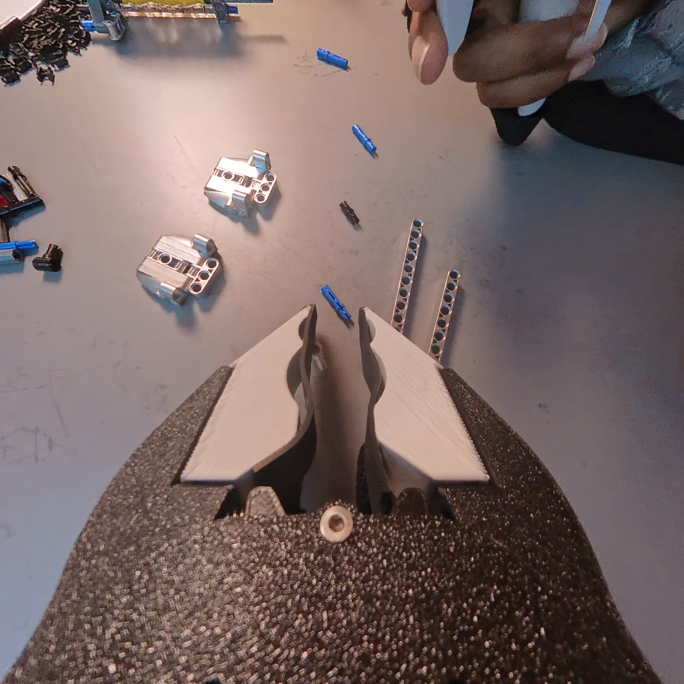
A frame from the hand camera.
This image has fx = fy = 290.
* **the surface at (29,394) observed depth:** 14.2 centimetres
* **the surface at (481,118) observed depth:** 21.5 centimetres
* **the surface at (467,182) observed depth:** 19.8 centimetres
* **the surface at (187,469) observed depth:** 6.5 centimetres
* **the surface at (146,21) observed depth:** 21.5 centimetres
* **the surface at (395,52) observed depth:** 22.7 centimetres
